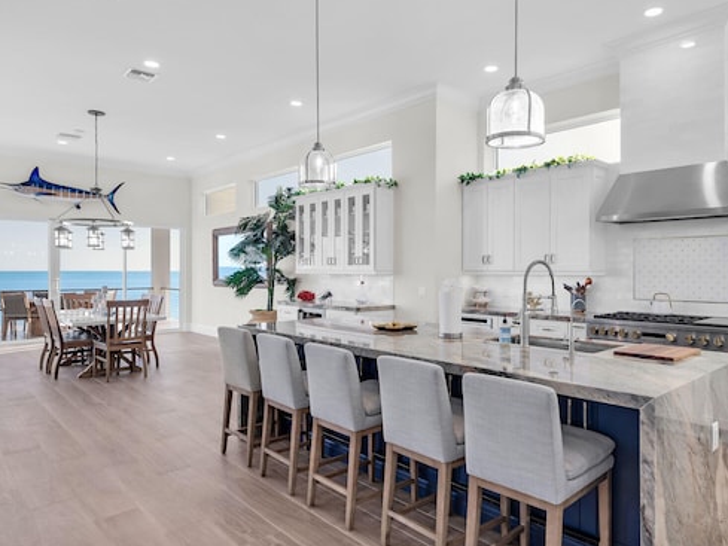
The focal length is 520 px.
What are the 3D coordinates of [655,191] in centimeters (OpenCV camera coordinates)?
(245, -69, 415)

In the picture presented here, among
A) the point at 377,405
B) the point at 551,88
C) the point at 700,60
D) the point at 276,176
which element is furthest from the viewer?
the point at 276,176

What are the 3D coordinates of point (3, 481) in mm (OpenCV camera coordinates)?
(-2308, 1342, 3524)

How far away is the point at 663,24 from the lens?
4129mm

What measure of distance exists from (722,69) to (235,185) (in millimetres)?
7702

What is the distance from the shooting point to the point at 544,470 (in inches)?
70.7

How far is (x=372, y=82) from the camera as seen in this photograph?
18.6ft

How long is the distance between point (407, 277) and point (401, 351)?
11.4 ft

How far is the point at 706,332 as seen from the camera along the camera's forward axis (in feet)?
12.0

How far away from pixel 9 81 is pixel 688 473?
7167 millimetres

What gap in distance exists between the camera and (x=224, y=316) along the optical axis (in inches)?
389

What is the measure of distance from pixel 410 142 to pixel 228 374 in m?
3.53

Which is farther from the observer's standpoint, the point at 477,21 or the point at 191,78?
the point at 191,78

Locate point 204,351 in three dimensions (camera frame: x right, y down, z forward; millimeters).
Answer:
(-2529, 1263, 8493)

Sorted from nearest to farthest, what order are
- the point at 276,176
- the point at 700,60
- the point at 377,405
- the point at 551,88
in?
the point at 377,405 → the point at 700,60 → the point at 551,88 → the point at 276,176

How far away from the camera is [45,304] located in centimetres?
673

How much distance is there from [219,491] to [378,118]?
15.5 ft

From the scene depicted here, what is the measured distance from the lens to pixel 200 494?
321 centimetres

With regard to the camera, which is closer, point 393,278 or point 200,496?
point 200,496

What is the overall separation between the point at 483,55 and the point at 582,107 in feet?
3.88

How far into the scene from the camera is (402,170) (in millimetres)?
6119

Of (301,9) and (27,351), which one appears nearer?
(301,9)

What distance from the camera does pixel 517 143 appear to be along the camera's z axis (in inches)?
105
